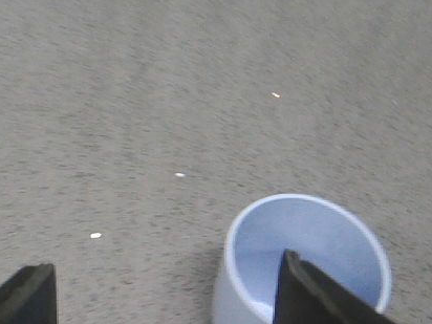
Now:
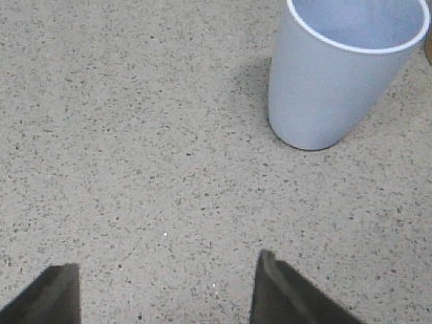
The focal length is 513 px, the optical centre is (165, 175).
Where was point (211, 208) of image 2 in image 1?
out of view
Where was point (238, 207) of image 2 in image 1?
out of view
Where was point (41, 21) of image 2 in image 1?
[131, 153]
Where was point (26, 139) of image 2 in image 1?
[106, 290]
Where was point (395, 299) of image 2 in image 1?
out of view
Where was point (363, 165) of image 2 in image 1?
out of view
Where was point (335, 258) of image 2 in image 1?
out of view
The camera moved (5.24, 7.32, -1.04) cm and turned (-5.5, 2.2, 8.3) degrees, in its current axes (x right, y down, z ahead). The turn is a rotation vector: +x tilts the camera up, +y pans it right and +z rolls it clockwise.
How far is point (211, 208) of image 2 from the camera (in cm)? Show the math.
In image 1: out of view, so can't triangulate
Depth by eye ≈ 33.2 cm
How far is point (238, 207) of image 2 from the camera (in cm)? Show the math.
In image 1: out of view, so can't triangulate
Depth by eye ≈ 33.3 cm
